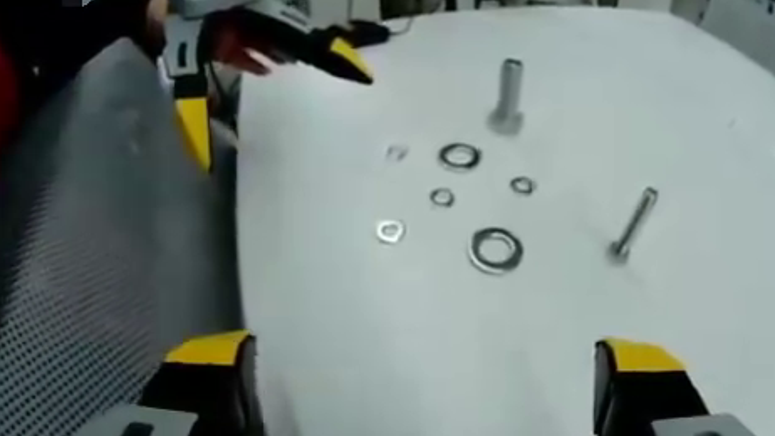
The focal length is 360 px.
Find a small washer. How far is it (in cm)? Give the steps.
Pixel: (488, 235)
Edges: (469, 245), (522, 256)
Size in the image = √((522 − 469)² + (256 − 245)²) = 54 px
Actual size ≈ 3.6 cm
Depth = focal length × actual size ÷ size in the image = 360 × 3.6 ÷ 54 = 24.0 cm
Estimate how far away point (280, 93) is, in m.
0.41
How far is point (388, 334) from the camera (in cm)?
18.7
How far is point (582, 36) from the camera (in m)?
0.54
